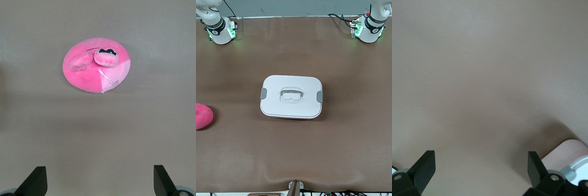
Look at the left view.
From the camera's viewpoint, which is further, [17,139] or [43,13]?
[17,139]

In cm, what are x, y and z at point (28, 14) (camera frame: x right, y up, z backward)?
(-21.4, 26.0, -58.5)

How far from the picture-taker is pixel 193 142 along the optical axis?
1.931ft

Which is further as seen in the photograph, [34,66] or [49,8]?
[34,66]

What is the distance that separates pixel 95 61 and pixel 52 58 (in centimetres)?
23.0

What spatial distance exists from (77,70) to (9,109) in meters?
0.338

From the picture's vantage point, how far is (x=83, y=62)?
41.2 centimetres

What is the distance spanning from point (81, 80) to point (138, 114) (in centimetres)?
23.5

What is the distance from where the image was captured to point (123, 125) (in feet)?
1.998

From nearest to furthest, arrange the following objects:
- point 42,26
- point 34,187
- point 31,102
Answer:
point 34,187 < point 42,26 < point 31,102

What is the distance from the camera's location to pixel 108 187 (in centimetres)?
65.5

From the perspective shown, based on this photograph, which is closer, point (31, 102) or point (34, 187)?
point (34, 187)

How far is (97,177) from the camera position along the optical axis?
653mm

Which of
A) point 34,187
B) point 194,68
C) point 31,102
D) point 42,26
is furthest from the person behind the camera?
point 31,102

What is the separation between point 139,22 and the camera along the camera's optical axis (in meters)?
0.548

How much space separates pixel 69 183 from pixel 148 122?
0.365 metres

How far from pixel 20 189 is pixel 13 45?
58.3 centimetres

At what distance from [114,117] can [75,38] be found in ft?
0.927

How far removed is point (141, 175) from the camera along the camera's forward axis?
63.1cm

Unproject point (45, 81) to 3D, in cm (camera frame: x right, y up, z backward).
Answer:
(-17.1, 5.4, -61.6)

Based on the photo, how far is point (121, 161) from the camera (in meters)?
0.631

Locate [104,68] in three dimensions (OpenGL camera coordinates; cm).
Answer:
(1.6, 7.2, -44.3)

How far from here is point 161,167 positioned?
0.132 metres
